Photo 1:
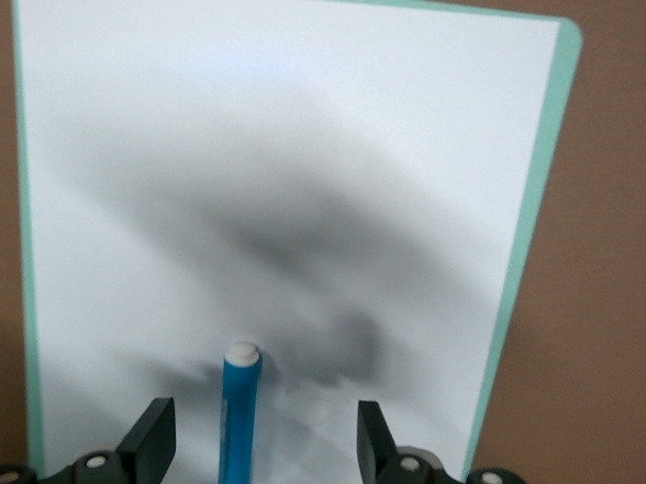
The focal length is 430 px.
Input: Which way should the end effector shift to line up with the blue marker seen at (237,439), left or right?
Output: left
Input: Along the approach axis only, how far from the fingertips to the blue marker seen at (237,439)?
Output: approximately 0.03 meters
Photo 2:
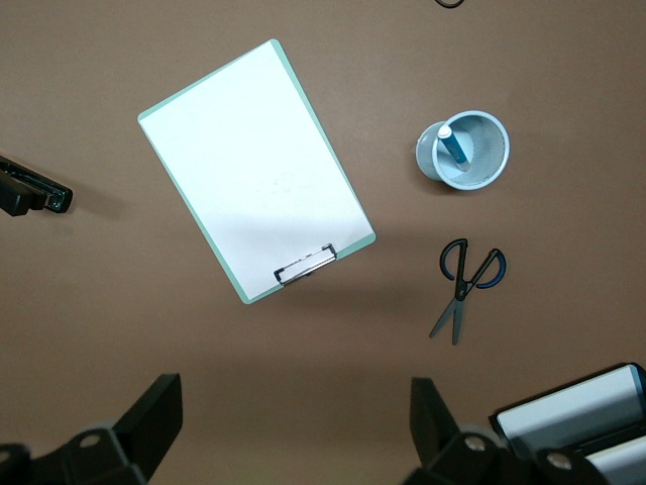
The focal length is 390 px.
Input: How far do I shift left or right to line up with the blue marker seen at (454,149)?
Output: 0.17 meters right
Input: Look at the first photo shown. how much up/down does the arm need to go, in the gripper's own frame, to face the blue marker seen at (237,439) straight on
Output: 0.02 meters down
